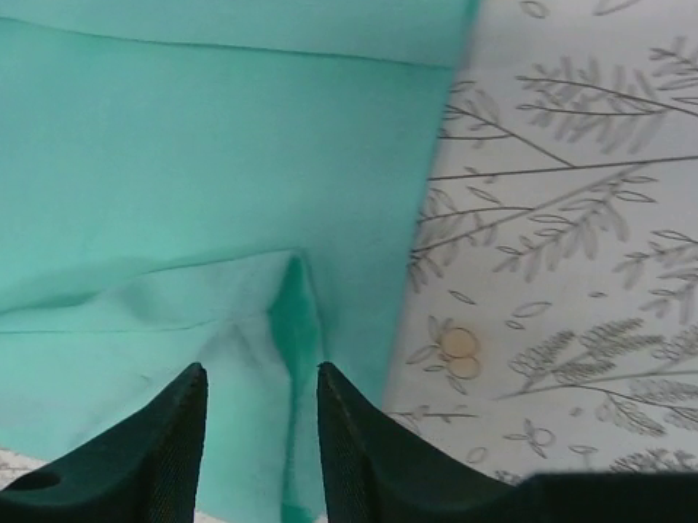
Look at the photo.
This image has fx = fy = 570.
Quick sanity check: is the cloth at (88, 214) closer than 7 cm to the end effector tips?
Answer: No
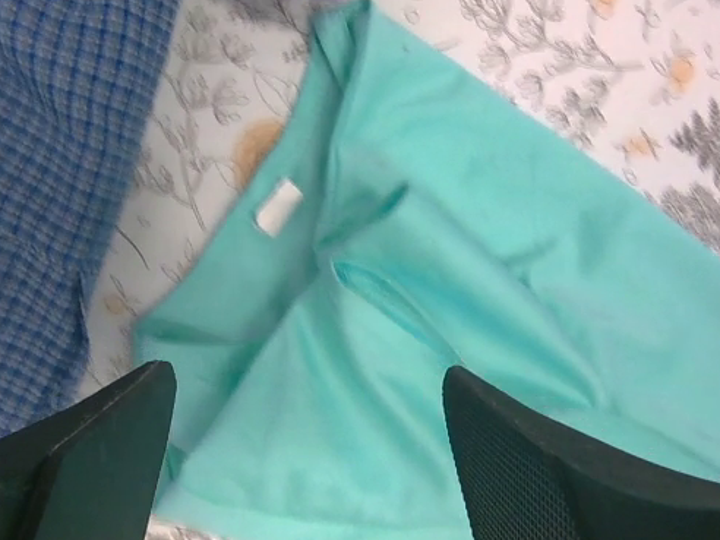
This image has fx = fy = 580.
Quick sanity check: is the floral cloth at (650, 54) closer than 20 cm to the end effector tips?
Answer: No
